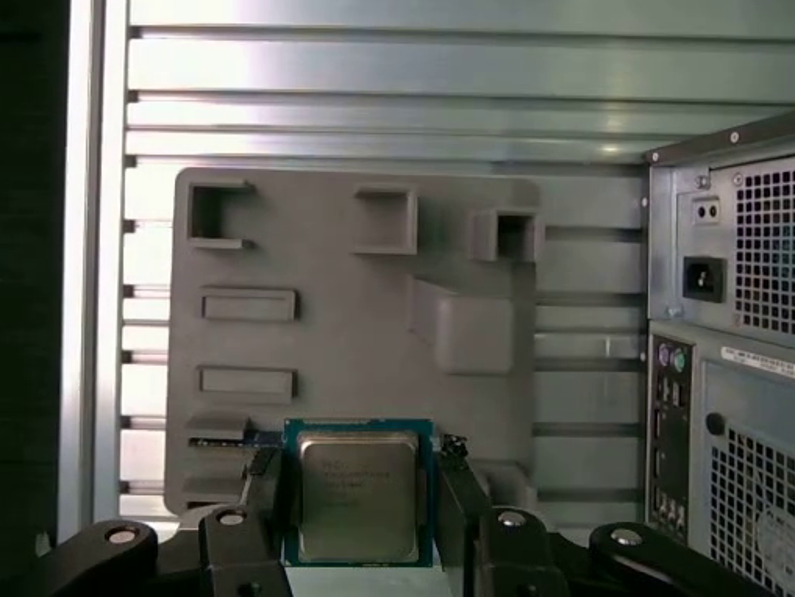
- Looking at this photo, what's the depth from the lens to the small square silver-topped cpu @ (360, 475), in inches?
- about 6.0 inches
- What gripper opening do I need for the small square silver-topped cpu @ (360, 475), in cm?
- about 2.8 centimeters
